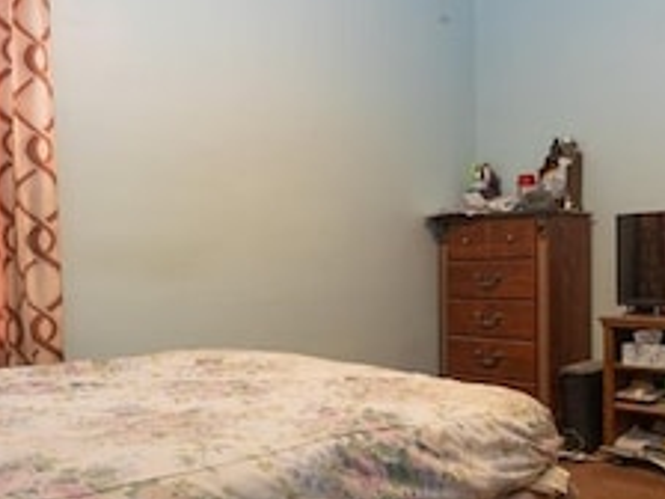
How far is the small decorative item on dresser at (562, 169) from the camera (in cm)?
373.4
